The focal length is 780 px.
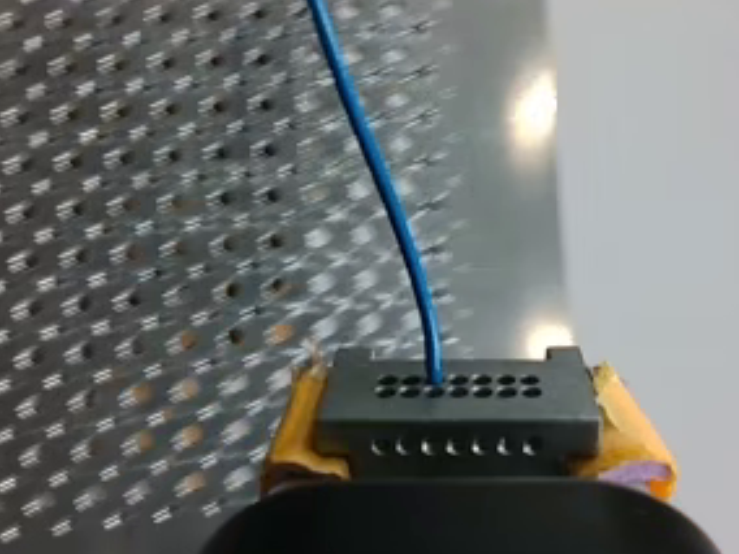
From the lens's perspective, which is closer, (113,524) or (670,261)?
(113,524)

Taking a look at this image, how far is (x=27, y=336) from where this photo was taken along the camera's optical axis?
0.340 metres

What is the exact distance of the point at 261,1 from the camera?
0.351 metres

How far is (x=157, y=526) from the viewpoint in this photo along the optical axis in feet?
1.111

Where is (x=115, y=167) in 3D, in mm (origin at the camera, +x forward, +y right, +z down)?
(346, -107, -46)

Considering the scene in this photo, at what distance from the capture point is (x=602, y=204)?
36.0cm

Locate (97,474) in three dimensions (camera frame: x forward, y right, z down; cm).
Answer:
(33.8, -11.2, 8.2)

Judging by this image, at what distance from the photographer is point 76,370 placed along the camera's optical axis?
34.0cm

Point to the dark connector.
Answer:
(459, 407)

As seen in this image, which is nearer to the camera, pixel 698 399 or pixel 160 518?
pixel 160 518

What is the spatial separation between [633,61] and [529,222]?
9.3 cm

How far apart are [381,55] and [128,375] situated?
0.579 ft

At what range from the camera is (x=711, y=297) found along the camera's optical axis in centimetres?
36.5

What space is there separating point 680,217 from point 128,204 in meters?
0.251

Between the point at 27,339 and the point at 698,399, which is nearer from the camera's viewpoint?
the point at 27,339

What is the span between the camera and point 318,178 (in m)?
0.349

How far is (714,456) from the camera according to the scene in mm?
363

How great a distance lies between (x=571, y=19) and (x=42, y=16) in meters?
0.231
